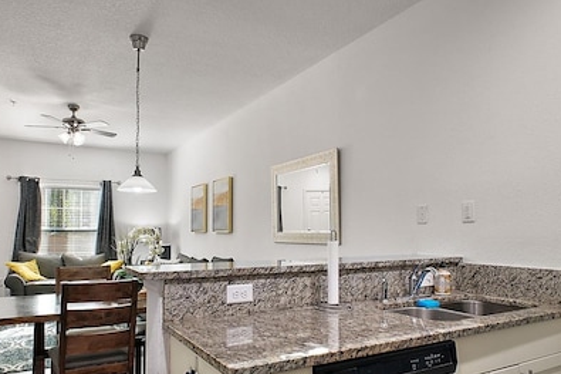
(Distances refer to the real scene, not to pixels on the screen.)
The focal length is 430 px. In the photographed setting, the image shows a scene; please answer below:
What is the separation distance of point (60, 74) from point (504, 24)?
3.57 metres

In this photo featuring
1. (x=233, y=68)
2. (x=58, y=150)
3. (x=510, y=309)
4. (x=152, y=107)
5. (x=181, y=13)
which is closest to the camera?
(x=510, y=309)

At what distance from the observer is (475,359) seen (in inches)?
62.2

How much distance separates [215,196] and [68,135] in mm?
1882

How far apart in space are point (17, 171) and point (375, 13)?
609 cm

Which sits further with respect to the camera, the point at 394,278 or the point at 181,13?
the point at 181,13

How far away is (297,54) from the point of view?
11.9ft

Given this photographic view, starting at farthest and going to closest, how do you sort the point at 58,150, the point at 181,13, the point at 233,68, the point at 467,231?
the point at 58,150, the point at 233,68, the point at 181,13, the point at 467,231

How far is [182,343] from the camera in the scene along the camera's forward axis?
1.48 m

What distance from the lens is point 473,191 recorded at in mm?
2433

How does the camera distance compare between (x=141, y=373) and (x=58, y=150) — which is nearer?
(x=141, y=373)

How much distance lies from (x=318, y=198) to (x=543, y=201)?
5.93 feet

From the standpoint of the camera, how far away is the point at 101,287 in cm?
229

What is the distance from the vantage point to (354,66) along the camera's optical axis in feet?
11.1

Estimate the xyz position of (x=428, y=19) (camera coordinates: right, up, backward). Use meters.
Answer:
(0.93, 1.05, -2.81)

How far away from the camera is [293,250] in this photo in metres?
3.96

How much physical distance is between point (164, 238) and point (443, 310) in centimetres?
636

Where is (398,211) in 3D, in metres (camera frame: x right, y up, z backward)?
(0.80, -0.17, -2.91)

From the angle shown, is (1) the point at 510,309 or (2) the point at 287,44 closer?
(1) the point at 510,309

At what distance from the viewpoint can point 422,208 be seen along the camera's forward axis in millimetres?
2735

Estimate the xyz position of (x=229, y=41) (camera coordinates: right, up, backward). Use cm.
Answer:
(-39, 110, -337)

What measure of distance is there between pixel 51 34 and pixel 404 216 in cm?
284

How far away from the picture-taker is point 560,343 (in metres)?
1.88
